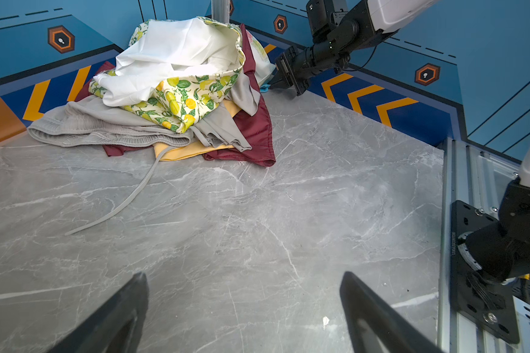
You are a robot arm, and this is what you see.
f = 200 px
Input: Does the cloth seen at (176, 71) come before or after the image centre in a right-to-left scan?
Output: After.
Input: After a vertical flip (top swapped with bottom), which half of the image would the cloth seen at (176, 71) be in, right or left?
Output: Left.
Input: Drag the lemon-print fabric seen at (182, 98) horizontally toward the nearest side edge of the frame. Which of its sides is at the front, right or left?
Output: Left.
